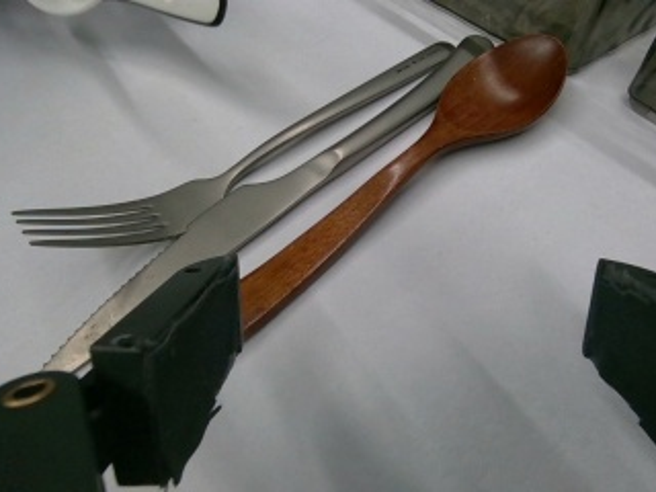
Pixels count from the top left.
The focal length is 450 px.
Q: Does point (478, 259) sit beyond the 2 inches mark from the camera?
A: Yep.
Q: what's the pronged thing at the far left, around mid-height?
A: a metal fork
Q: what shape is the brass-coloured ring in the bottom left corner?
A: It's round, and looks oval from this angle.
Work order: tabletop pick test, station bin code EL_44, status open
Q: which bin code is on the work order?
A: The bin code is EL_44.
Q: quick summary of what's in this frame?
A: A metal fork, a serrated metal knife and a reddish-brown wooden spoon lie together on a white surface, with dark gripper fingers at the edges.
